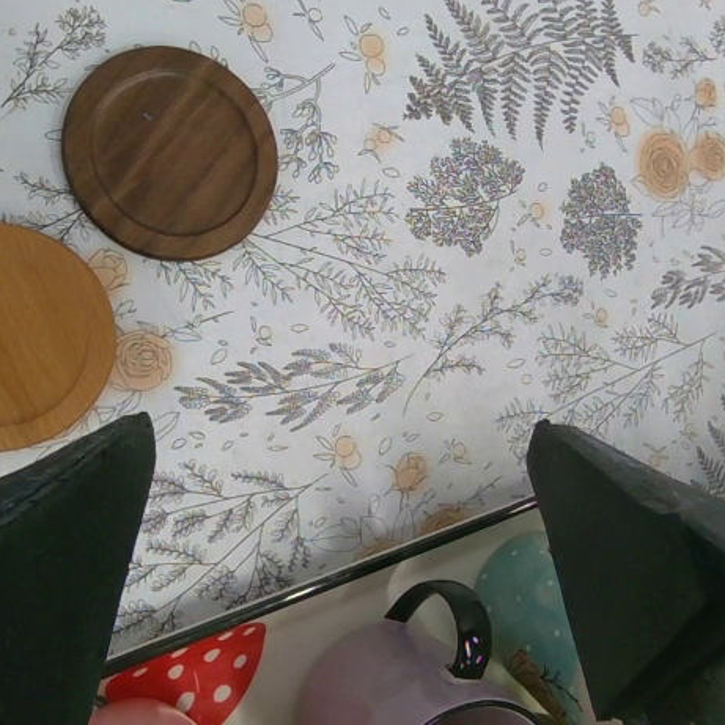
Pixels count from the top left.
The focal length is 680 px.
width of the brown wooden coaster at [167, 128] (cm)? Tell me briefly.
Probably around 8.8 cm.

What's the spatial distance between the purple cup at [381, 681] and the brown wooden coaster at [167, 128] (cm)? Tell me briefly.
I get 24.8 cm.

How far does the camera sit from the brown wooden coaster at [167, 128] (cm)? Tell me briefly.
Close to 28.5 cm.

